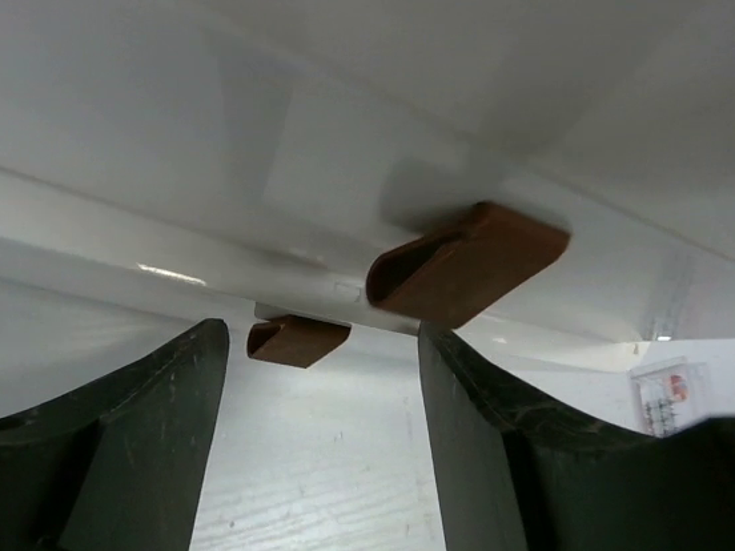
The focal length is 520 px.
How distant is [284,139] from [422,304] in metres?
0.046

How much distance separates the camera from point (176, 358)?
0.108m

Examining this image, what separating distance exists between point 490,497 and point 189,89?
7.1 centimetres

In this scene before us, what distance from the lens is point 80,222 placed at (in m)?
0.105

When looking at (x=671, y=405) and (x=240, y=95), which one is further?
(x=671, y=405)

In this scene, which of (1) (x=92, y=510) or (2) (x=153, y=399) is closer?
(1) (x=92, y=510)

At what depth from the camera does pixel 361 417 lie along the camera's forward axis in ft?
0.736

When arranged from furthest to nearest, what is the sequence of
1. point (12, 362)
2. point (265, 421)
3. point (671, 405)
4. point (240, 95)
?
1. point (671, 405)
2. point (265, 421)
3. point (12, 362)
4. point (240, 95)

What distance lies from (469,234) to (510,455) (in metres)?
0.035

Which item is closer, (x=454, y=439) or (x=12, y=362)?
(x=454, y=439)

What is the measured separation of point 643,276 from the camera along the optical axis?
0.117 metres

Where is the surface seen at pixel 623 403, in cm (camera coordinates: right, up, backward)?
(15.1, -7.6, -31.6)

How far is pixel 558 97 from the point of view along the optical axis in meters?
0.063

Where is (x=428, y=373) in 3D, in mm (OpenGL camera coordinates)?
(15, -24, -131)

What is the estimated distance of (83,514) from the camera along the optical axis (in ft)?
0.213

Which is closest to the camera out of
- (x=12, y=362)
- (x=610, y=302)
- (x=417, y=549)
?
(x=610, y=302)

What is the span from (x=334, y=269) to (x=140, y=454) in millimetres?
60

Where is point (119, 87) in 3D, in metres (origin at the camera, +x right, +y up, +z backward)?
(-0.033, 0.025, -0.067)

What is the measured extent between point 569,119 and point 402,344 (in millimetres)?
182

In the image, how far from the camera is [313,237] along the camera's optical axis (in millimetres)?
106

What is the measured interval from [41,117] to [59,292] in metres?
0.106

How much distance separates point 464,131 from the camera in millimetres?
69

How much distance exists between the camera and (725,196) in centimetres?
8.2
